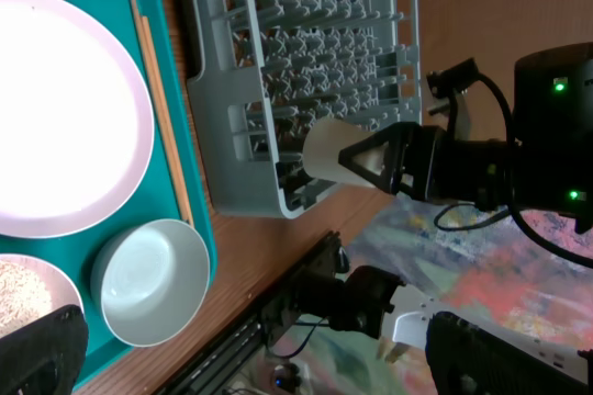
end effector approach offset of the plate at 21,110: 207 millimeters
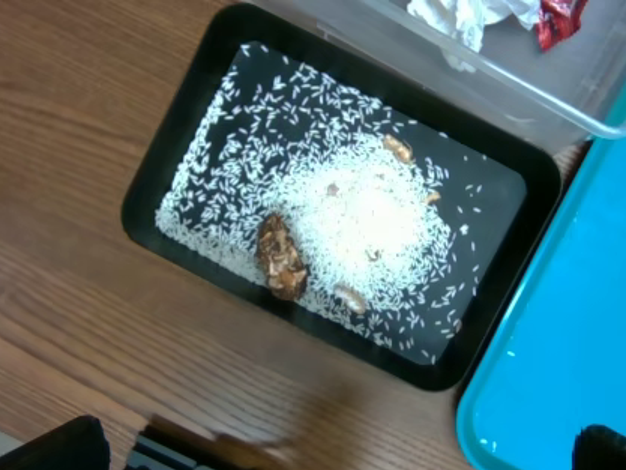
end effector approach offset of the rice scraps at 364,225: 282 millimeters
